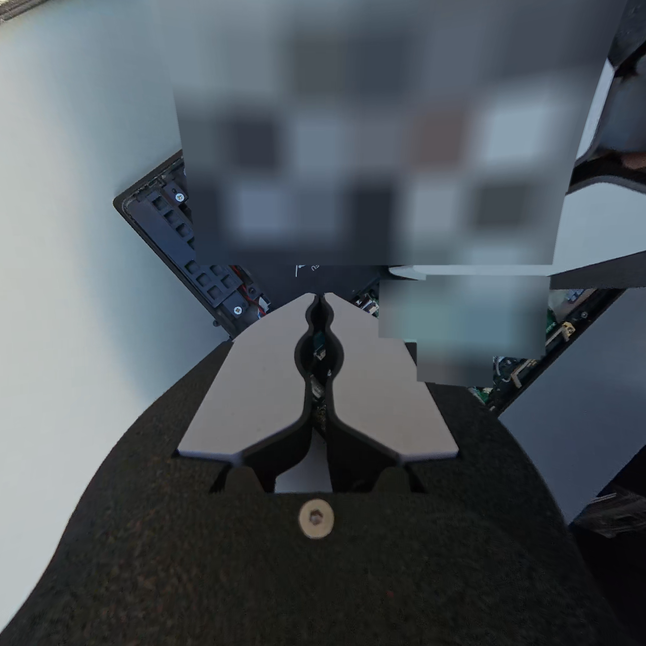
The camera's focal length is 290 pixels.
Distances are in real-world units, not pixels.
point x=39, y=91 / point x=77, y=44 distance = 0.03 m
point x=39, y=91 distance from viewpoint = 0.13 m
point-to-point distance point x=79, y=110–point x=204, y=440 = 0.17 m
farther from lens, point x=77, y=44 or point x=426, y=443 = point x=77, y=44
depth margin point x=14, y=237 over point x=204, y=440 = 0.07 m
line length point x=14, y=237 to point x=426, y=443 = 0.19 m
camera-to-point x=229, y=387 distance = 0.08 m
point x=79, y=110 observed depth = 0.14 m
